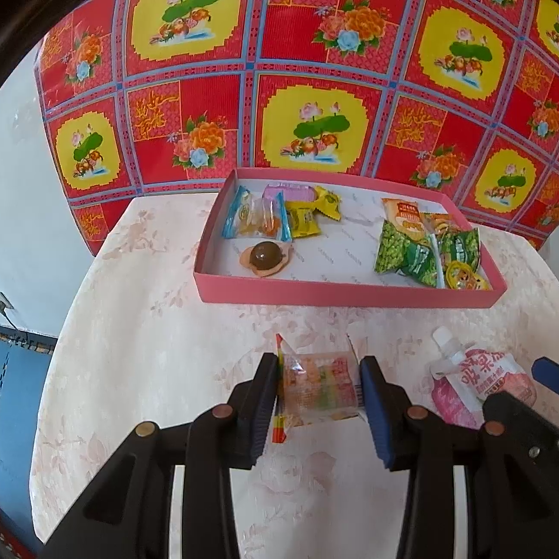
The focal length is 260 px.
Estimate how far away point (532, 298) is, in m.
0.259
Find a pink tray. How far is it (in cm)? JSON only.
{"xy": [216, 288], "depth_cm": 17.9}
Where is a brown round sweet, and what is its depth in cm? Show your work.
Position in the image: (266, 255)
Opposite edges: (250, 263), (280, 248)
Span in pixels = √((280 - 250)² + (263 - 248)²) = 34 px
Real span ≈ 2.8 cm
Distance = focal length × real span / span in pixels = 260 × 2.8 / 34 = 21.4 cm
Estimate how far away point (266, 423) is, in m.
0.086
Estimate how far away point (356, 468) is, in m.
0.133
